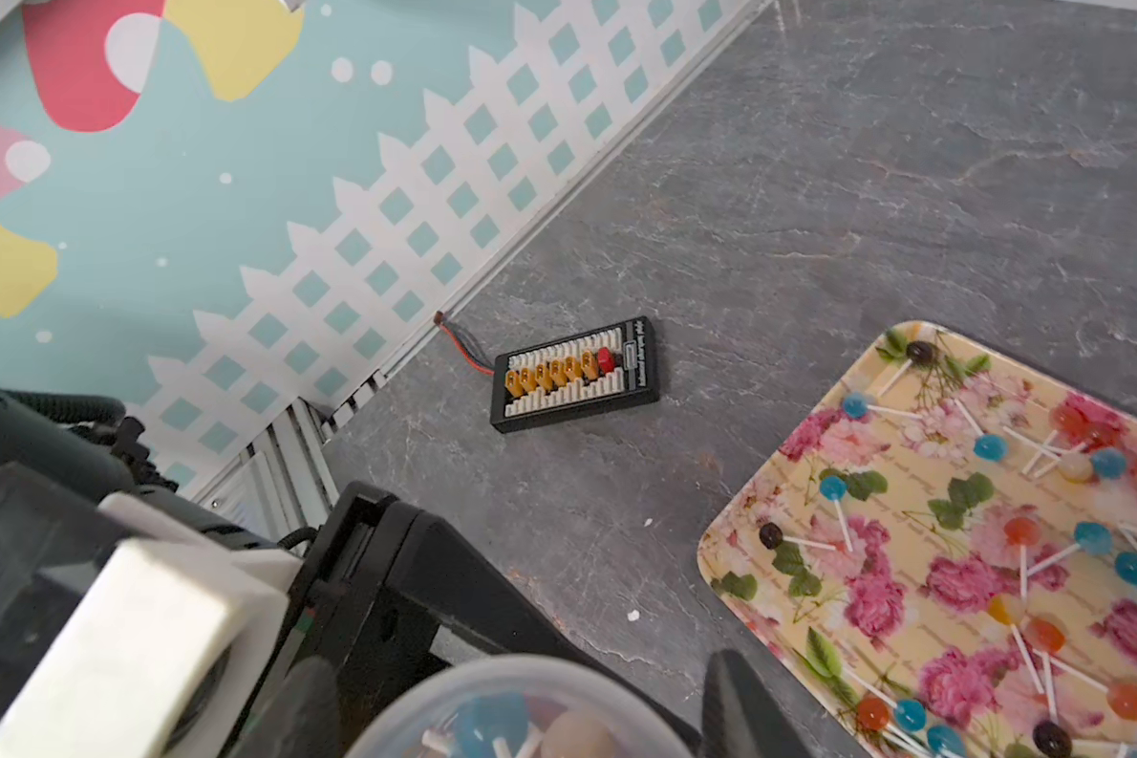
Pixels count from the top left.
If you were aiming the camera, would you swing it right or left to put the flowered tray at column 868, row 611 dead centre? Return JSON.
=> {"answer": "right"}
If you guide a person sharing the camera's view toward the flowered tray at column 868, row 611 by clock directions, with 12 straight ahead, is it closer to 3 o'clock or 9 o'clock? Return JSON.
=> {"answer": "3 o'clock"}
